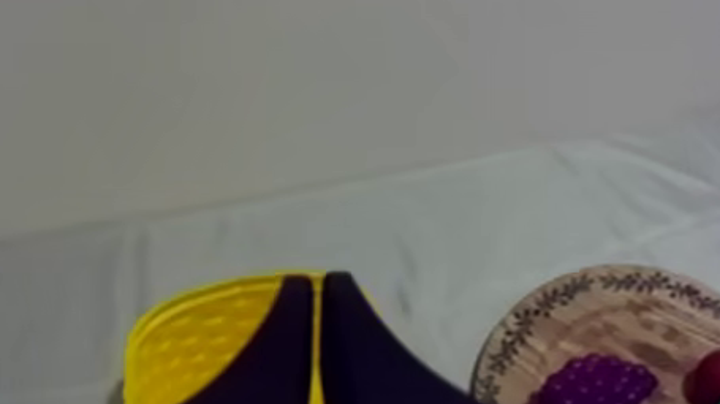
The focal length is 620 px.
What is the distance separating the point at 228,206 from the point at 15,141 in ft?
0.866

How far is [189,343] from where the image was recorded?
19.15 inches

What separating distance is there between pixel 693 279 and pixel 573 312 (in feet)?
0.504

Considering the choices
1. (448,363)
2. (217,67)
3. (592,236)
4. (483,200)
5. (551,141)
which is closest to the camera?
(448,363)

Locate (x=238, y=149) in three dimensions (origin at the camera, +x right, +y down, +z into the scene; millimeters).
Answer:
(-138, -59, 685)

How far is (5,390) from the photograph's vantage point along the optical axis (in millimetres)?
507

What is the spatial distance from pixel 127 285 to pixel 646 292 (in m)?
0.551

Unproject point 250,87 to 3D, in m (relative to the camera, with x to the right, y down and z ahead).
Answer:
(-0.117, -0.122, 0.644)

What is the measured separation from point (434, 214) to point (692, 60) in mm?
476

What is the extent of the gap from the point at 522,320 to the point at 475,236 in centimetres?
13.4

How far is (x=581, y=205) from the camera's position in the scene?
71.2 cm

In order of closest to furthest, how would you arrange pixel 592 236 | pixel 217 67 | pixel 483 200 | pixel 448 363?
pixel 448 363 → pixel 217 67 → pixel 592 236 → pixel 483 200

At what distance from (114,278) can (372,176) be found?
0.331 meters

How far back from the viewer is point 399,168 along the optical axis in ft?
2.502

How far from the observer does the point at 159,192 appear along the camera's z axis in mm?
687

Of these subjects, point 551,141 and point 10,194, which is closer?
point 10,194

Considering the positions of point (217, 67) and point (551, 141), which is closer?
point (217, 67)

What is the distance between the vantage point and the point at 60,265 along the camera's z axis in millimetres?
639

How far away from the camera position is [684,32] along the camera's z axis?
0.764 meters

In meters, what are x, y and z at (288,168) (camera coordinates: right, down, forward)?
(-0.084, -0.039, 0.718)

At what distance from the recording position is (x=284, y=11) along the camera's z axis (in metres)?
0.604

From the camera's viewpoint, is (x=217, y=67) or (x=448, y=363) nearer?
(x=448, y=363)

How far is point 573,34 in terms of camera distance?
2.350 feet
